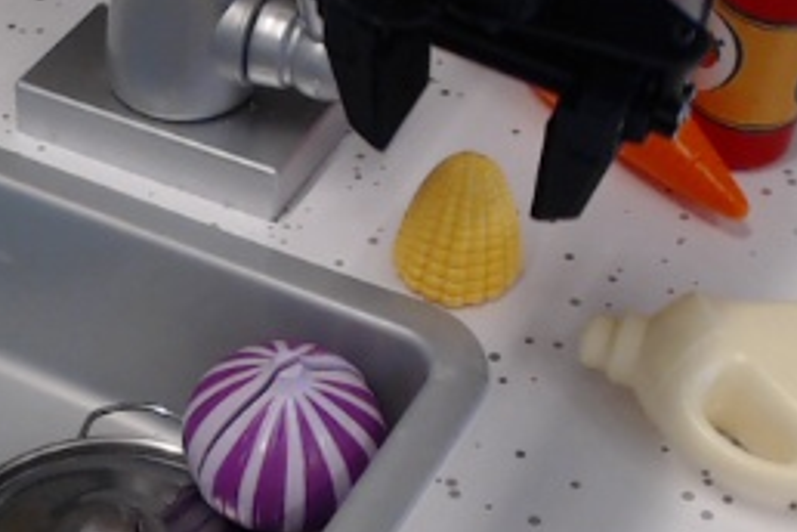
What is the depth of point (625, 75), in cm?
42.7
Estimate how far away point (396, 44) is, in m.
0.47
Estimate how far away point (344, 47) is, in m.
0.46
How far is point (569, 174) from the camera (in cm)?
45.2
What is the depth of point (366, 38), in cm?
45.4
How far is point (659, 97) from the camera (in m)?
0.43
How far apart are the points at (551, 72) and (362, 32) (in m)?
0.05
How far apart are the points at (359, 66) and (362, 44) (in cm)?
0.8
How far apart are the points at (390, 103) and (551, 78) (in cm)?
5.6
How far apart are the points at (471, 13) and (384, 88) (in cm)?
5.4
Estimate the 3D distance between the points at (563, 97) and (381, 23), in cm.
4.9
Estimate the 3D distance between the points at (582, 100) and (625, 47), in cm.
1.7
